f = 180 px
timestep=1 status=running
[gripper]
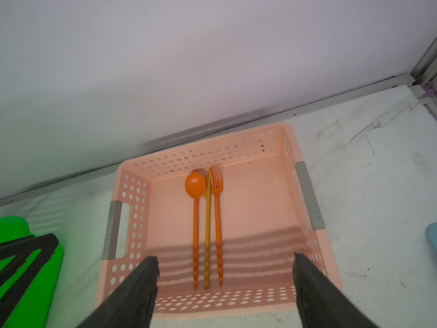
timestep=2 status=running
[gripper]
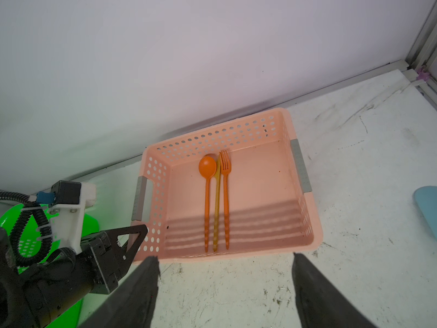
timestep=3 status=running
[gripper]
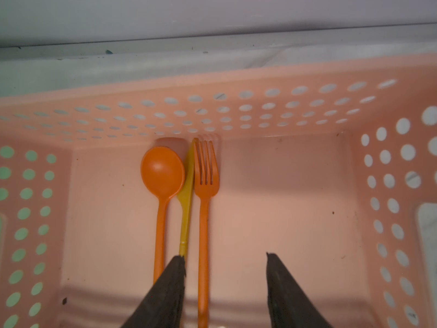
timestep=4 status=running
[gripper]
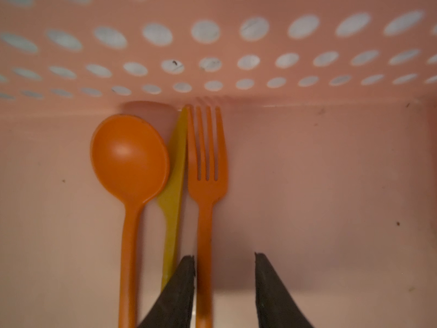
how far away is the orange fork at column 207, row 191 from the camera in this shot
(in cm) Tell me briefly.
The camera is 9.9 cm from the orange fork at column 207, row 191.

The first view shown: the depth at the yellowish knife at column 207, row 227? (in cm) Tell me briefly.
The depth is 31.7 cm.

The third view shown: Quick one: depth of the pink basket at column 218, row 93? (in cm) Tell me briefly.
Close to 10.2 cm.

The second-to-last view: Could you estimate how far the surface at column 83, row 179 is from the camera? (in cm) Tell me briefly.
The surface at column 83, row 179 sits about 18.5 cm away.

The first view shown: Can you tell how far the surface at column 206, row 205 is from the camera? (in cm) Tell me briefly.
I'd estimate 33.1 cm.

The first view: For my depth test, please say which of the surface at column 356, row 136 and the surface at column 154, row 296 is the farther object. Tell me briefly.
The surface at column 356, row 136.

